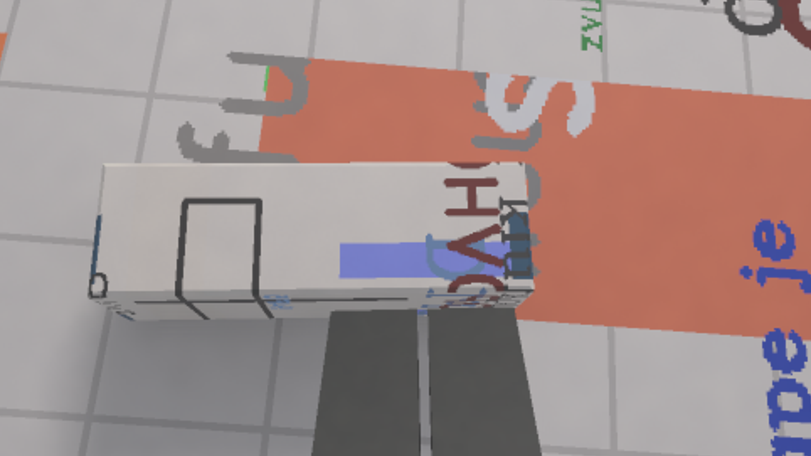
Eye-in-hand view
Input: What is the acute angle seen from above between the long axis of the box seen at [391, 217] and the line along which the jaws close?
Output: 0 deg
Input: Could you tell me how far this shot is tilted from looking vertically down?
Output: 15 deg
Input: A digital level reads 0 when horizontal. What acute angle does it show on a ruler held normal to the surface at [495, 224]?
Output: 90 deg
